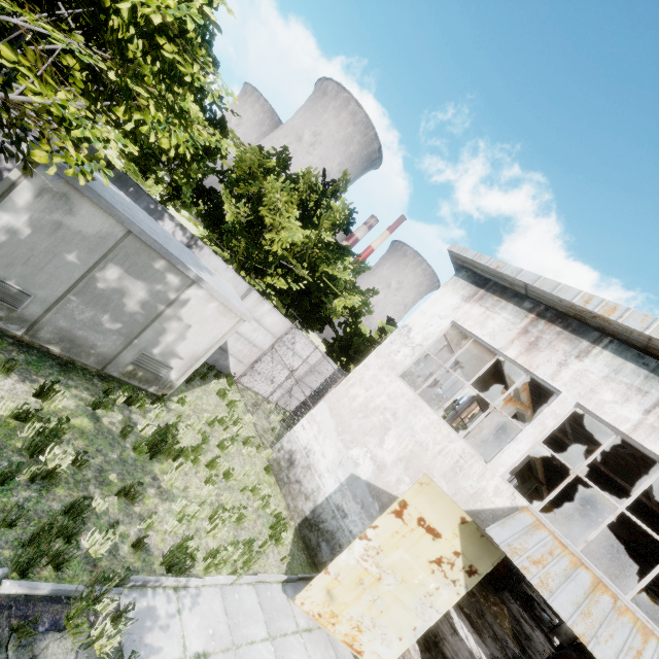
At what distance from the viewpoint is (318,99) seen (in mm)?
75625

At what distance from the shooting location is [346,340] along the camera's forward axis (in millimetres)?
21219

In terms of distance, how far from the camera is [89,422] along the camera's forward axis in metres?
6.75

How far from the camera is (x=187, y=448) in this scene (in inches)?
323

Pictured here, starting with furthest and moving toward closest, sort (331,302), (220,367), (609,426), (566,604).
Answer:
(331,302)
(220,367)
(609,426)
(566,604)

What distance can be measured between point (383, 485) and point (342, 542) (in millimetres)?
1881

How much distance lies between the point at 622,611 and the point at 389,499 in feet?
15.7

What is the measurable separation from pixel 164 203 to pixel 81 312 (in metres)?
12.0

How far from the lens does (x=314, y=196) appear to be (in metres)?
14.4

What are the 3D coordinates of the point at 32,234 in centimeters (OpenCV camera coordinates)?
(-555, -178, 616)

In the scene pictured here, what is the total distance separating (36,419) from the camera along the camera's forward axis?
19.3 ft

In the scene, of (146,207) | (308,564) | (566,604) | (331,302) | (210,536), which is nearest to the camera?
(566,604)

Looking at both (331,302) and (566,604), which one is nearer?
(566,604)

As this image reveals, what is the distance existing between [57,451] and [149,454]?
2185 millimetres

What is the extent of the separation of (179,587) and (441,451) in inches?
262

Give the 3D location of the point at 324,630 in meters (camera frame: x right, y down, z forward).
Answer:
(-0.11, 6.94, 7.60)

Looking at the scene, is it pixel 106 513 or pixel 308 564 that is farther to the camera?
pixel 308 564

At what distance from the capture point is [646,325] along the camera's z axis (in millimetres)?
7617

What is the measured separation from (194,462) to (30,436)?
3.60 meters

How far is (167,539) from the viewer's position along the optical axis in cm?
614

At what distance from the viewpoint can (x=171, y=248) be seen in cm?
777

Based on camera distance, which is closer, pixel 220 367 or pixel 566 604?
pixel 566 604

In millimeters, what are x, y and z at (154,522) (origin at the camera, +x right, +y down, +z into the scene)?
(-3174, 3511, 5992)
